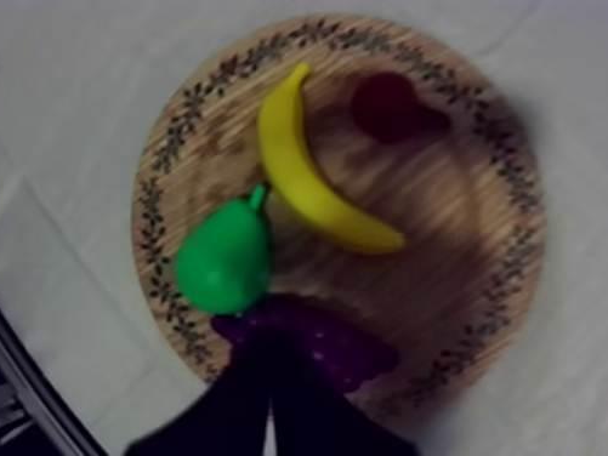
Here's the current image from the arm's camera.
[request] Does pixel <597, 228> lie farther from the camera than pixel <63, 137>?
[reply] no
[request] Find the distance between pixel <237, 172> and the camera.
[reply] 35.3 centimetres
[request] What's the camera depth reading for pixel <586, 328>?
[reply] 29.6 centimetres
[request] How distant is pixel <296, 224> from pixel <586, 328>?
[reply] 23.0 centimetres
